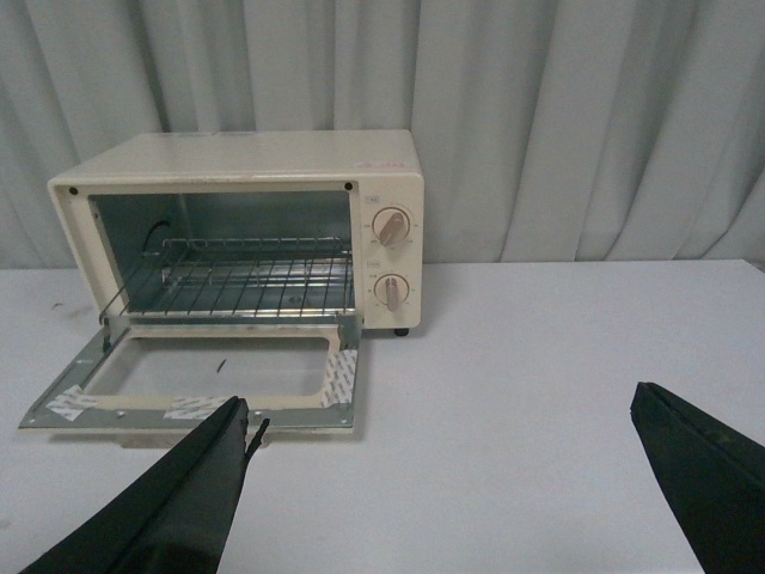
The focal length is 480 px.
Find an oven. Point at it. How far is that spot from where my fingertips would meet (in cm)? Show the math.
Where the fingertips would meet: at (420, 399), depth ≈ 10.0 cm
Oven: at (240, 256), depth ≈ 64.0 cm
Forward = object depth - fingertip depth = 64.0 - 10.0 = 54.0 cm
Right of the fingertips ≈ -19.9 cm
Down from the fingertips ≈ -7.1 cm
Total distance = √(forward² + right² + down²) = √(54.0² + (-19.9)² + (-7.1)²) = 58.0 cm
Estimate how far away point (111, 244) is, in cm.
47.9
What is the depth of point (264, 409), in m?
0.414
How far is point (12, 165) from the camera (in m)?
0.603
